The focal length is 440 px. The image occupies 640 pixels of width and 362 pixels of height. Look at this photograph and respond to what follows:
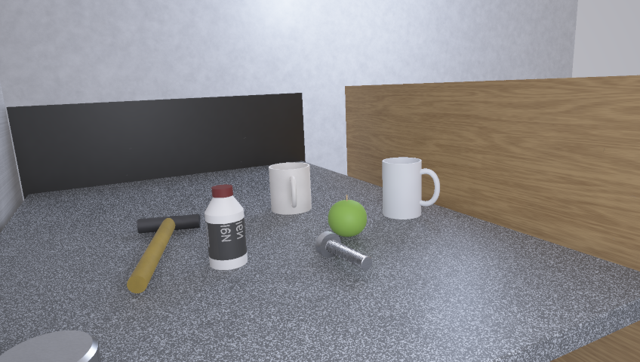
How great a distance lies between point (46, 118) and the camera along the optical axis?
116.7cm

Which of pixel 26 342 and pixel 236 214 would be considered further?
pixel 236 214

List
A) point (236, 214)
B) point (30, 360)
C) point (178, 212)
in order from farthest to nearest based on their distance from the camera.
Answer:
1. point (178, 212)
2. point (236, 214)
3. point (30, 360)

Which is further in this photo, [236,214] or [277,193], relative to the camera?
[277,193]

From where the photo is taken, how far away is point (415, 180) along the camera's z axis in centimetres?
81.7

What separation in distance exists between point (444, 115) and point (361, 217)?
0.532 m

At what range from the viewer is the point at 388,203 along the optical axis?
2.745 ft

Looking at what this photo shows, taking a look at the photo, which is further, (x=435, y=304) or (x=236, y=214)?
(x=236, y=214)

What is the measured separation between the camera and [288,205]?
88.7 centimetres

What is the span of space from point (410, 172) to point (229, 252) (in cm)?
37.0

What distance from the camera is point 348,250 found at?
610 mm

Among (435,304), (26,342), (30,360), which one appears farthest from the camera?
(435,304)

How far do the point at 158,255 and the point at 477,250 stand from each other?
1.580 ft

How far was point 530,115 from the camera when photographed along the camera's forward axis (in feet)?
2.964

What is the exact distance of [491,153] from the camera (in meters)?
1.007

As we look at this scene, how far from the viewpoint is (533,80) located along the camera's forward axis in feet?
2.903

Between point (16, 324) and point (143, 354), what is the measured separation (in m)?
0.187

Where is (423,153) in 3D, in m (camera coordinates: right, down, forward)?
(0.292, -0.077, 1.225)

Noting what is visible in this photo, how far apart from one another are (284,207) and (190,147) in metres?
0.585

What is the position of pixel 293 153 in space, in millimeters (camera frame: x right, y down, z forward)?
(-93, -95, 1504)

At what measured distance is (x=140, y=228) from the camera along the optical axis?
31.44 inches

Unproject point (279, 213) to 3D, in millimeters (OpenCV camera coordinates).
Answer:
(-83, 68, 897)

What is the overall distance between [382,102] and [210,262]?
2.932ft
